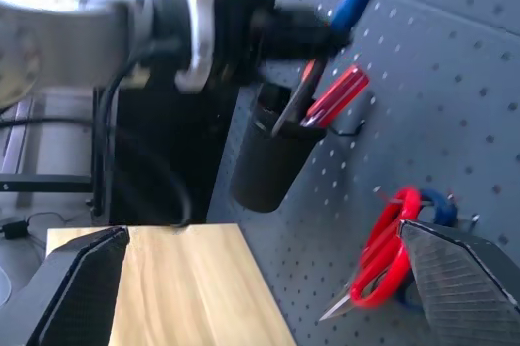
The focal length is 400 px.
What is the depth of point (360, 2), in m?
0.246
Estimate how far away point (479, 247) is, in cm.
7.9
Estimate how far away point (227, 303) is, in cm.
53.0
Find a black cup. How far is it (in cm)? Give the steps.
Position in the image: (270, 162)
Edge pixels: (244, 139), (303, 162)
Apparent span = sqrt((303 - 244)^2 + (162 - 139)^2) = 63 px
True span: about 6.1 cm
Depth = focal length * true span / apparent span = 400 * 6.1 / 63 = 38.7 cm
